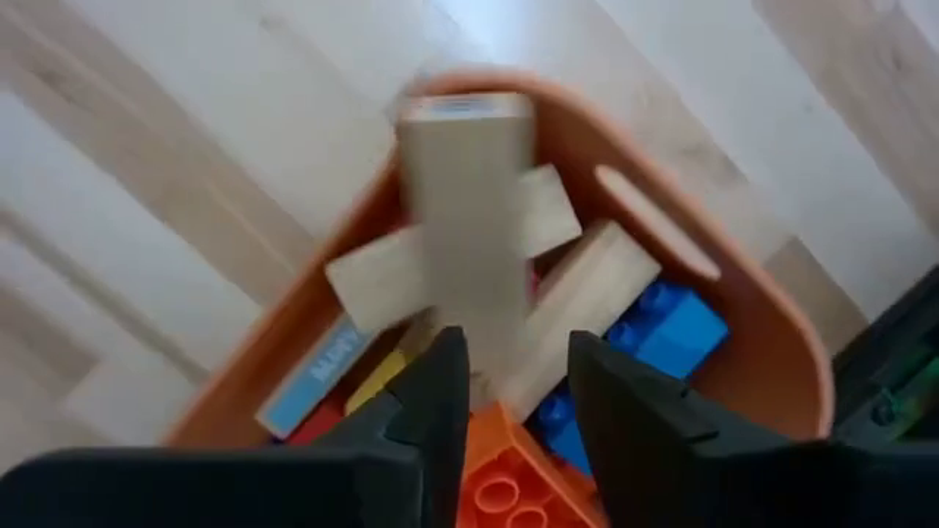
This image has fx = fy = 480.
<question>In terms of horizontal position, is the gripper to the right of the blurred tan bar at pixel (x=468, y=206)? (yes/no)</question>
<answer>Yes.</answer>
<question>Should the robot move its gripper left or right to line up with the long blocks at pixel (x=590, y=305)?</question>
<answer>Right.</answer>
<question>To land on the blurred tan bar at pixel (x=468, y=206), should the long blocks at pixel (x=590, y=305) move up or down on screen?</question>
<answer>Up.</answer>
